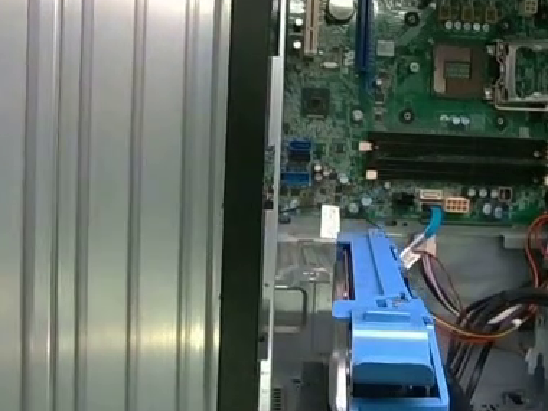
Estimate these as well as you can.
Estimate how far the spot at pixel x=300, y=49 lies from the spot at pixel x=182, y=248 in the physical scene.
~182 millimeters.
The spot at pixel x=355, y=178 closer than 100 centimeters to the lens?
Yes.
